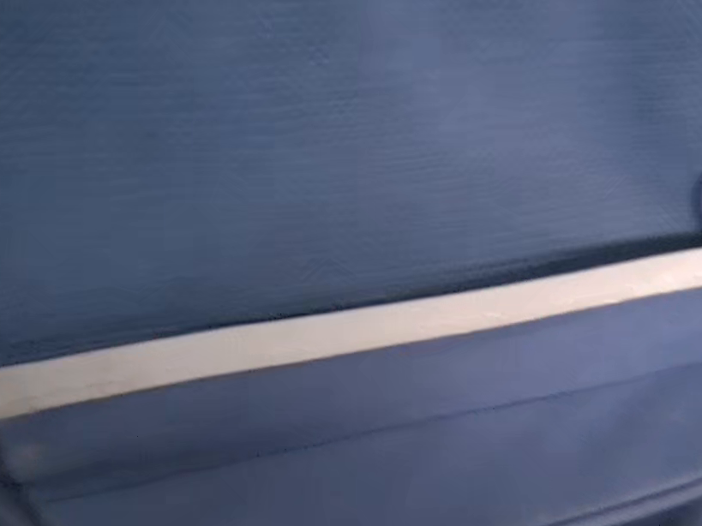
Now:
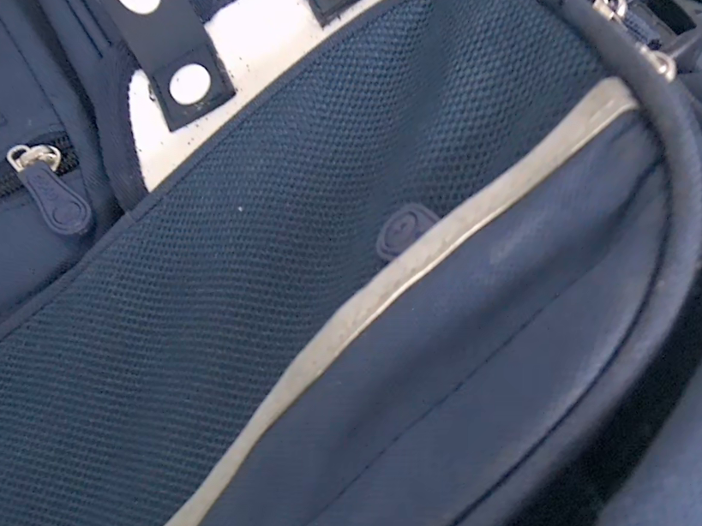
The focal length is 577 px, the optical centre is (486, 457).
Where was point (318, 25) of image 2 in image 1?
out of view
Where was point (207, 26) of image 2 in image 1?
out of view
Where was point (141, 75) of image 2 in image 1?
out of view
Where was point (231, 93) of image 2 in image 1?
out of view
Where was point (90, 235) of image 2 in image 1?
out of view
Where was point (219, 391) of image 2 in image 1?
out of view
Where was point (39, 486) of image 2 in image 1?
out of view
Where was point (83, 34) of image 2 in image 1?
out of view
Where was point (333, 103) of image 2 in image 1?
out of view
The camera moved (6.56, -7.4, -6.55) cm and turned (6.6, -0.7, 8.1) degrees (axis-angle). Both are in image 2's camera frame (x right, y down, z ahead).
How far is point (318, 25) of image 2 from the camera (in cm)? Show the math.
Same point in image 1: out of view, so can't triangulate
Depth ≈ 17.7 cm
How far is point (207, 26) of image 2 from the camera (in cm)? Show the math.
Same point in image 1: out of view, so can't triangulate
Depth ≈ 18.0 cm
